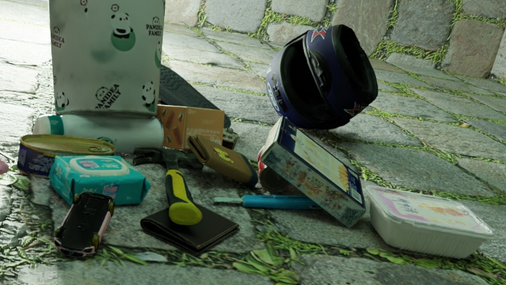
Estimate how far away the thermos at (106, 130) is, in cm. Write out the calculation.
Opposite edges: (32, 129), (163, 136)
Actual size parallel to the image plane ≈ 22.7 cm
Size in the image = √((163 − 32)² + (136 − 129)²) = 131 px
Focal length ≈ 640 px
Distance from the camera = focal length × actual size / size in the image = 640 × 22.7 / 131 = 110.9 cm
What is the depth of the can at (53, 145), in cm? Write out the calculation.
Opposite edges: (18, 152), (114, 152)
Actual size parallel to the image plane ≈ 14.9 cm
Size in the image = 114 − 18 = 96 px
Distance from the camera = focal length × actual size / size in the image = 640 × 14.9 / 96 = 99.3 cm
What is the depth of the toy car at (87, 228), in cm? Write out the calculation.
Opposite edges: (98, 193), (70, 256)
Actual size parallel to the image plane ≈ 8.6 cm
Size in the image = √((98 − 70)² + (256 − 193)²) = 69 px
Distance from the camera = focal length × actual size / size in the image = 640 × 8.6 / 69 = 79.8 cm
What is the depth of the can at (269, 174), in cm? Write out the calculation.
Opposite edges: (258, 154), (287, 187)
Actual size parallel to the image plane ≈ 8.0 cm
Size in the image = √((287 − 258)² + (187 − 154)²) = 44 px
Distance from the camera = focal length × actual size / size in the image = 640 × 8.0 / 44 = 116.4 cm
